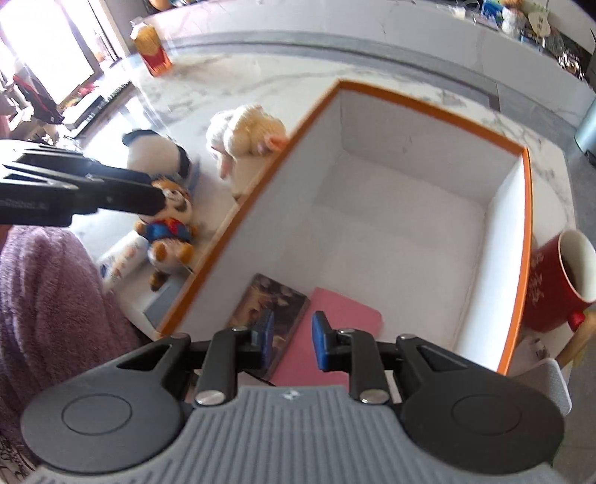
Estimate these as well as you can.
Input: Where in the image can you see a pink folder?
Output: (344, 311)
